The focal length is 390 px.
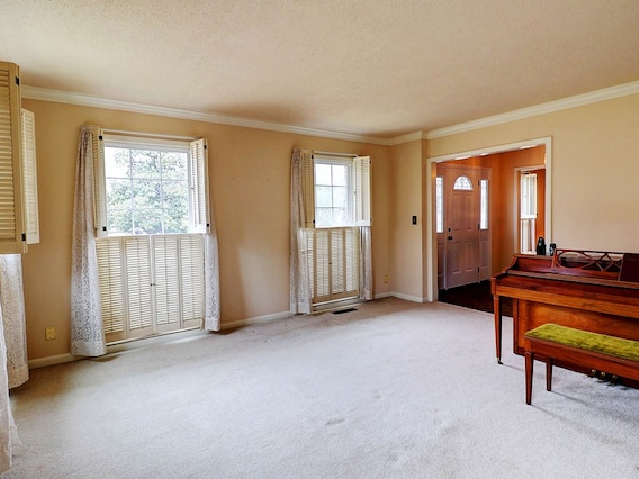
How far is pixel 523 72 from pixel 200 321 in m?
3.97

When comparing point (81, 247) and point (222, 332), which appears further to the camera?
point (222, 332)

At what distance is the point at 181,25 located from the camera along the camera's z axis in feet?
7.74

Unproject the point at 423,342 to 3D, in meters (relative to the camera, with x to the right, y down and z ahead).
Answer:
(1.05, 1.04, 3.92)

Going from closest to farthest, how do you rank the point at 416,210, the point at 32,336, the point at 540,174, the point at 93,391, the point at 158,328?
the point at 93,391
the point at 32,336
the point at 158,328
the point at 416,210
the point at 540,174

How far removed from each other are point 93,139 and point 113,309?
1.64 m

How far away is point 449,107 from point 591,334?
269 centimetres

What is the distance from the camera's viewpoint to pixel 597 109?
386 cm

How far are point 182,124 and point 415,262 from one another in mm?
3665

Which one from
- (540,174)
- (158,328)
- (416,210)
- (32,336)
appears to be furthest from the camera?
(540,174)

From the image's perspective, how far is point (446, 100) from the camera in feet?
13.1

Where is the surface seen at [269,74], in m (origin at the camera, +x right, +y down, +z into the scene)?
(-0.42, -1.37, 3.19)

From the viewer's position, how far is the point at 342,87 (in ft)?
11.6

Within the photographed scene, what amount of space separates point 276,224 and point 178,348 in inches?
73.1

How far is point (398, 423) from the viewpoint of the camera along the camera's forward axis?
2412mm

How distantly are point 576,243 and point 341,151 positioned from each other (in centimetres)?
306

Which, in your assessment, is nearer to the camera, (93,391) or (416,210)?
(93,391)

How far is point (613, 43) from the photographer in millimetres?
2731

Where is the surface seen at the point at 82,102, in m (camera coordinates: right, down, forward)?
(-2.24, -1.29, 3.60)

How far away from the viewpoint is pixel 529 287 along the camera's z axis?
3.10 meters

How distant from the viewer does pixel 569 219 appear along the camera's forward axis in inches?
161

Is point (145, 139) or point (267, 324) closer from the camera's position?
point (145, 139)

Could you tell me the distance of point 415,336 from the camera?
4109 mm
